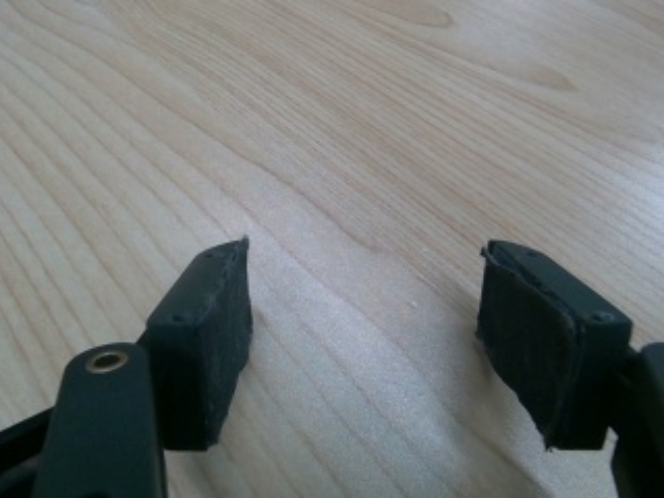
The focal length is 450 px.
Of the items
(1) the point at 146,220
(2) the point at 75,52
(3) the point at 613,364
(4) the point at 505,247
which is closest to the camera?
(3) the point at 613,364

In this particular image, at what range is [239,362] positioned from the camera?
85mm

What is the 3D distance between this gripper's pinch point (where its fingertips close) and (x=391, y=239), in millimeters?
15

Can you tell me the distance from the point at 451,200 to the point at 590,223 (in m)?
0.038

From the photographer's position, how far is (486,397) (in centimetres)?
10.0

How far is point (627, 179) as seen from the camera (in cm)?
13.2

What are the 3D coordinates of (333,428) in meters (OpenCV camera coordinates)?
(0.000, 0.038, 0.097)

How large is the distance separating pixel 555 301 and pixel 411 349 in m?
0.043

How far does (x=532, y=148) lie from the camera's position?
0.452 ft

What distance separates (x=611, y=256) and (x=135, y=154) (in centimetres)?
13.8

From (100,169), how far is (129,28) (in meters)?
0.070

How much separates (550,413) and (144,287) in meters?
0.094

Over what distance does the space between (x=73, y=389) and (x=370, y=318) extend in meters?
0.068

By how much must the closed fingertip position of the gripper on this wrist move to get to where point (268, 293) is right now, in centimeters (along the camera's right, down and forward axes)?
(-2.4, 0.5, 0.0)

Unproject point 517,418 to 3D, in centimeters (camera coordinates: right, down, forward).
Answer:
(4.0, 3.7, 9.8)

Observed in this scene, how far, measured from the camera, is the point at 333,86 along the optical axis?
0.152 m

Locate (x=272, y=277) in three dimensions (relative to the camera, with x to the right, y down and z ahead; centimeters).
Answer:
(-1.5, 0.7, 11.5)

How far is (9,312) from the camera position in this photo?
11.0 centimetres

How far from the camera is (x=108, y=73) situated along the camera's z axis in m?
0.155

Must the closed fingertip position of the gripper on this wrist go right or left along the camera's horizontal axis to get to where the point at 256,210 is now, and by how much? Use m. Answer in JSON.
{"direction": "left", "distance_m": 0.029}

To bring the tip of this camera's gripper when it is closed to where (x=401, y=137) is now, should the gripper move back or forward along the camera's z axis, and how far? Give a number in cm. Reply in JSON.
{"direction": "forward", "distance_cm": 2.8}

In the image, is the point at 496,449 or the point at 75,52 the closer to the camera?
the point at 496,449

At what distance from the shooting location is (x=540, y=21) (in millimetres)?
171

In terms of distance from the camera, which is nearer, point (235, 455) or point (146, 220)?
point (235, 455)

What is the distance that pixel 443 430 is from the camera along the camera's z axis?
0.316 ft

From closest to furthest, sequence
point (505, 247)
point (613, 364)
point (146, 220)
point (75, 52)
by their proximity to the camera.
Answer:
point (613, 364), point (505, 247), point (146, 220), point (75, 52)

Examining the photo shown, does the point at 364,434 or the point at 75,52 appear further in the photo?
the point at 75,52
